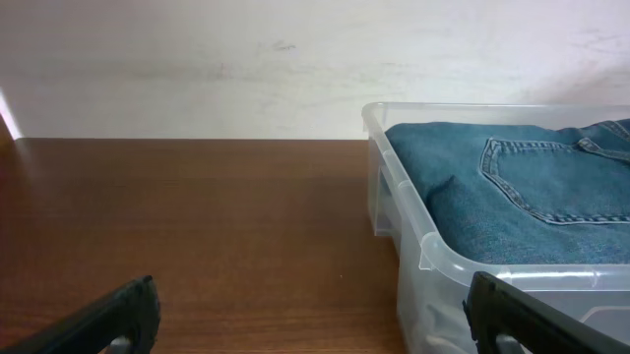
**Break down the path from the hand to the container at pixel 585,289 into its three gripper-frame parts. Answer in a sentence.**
In gripper coordinates, the offset from the fingertips to the container is 5.2 inches to the right, 1.8 inches down and 1.8 inches forward.

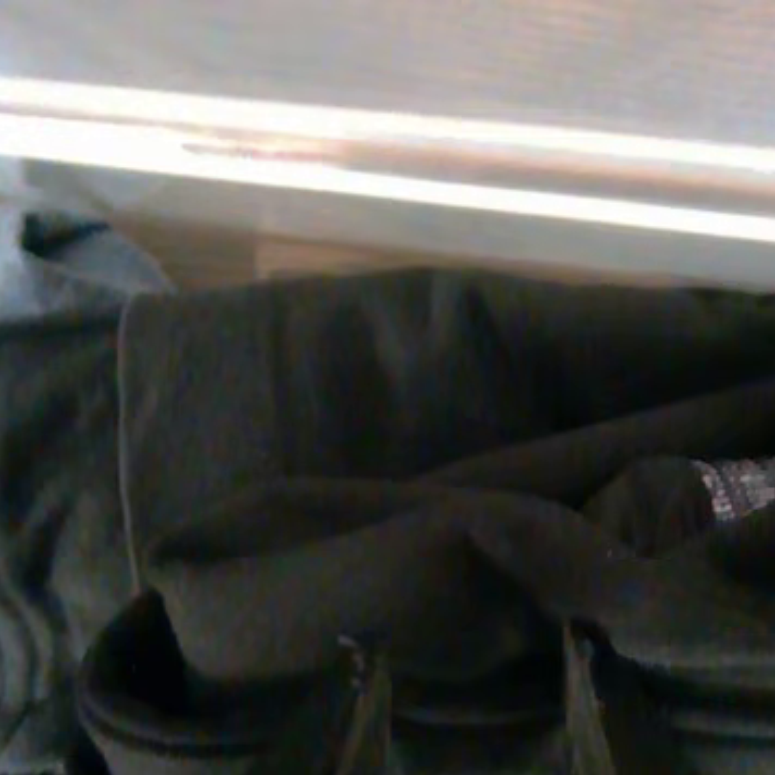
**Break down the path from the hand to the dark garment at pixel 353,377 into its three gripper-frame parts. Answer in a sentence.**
In gripper coordinates, the offset from the fingertips to the dark garment at pixel 353,377 is 0.7 inches to the left, 0.9 inches up and 1.5 inches forward.

